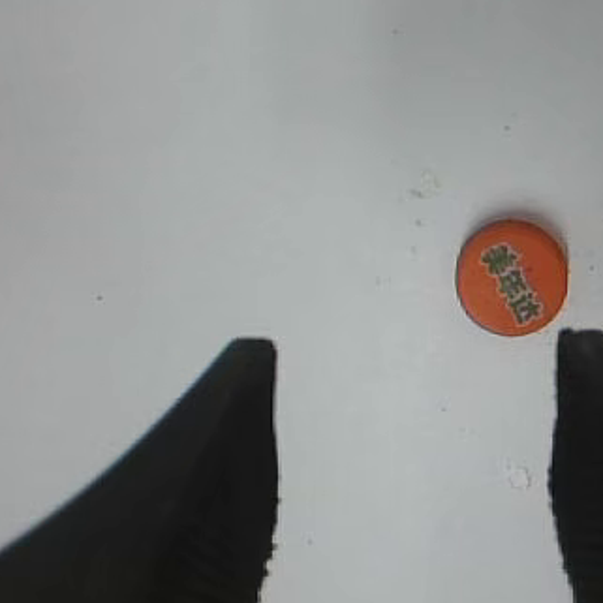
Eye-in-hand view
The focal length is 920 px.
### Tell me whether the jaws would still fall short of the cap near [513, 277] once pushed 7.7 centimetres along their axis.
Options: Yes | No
Yes

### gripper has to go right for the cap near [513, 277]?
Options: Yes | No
Yes

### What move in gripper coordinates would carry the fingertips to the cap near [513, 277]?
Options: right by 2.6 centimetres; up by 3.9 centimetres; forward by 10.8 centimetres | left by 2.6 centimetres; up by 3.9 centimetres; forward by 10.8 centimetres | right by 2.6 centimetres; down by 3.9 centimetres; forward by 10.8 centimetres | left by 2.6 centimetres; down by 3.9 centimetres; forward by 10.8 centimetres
right by 2.6 centimetres; down by 3.9 centimetres; forward by 10.8 centimetres

